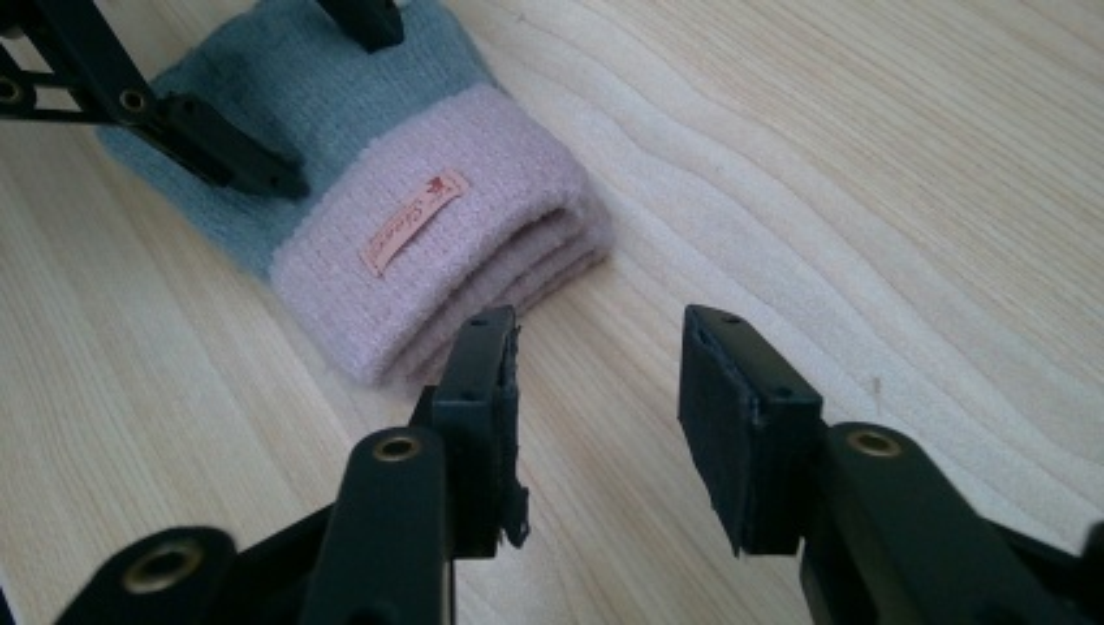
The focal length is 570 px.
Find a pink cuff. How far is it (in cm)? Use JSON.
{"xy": [516, 235], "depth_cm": 14.6}
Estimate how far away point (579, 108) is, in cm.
18.5
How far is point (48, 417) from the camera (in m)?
0.176
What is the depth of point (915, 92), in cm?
17.1
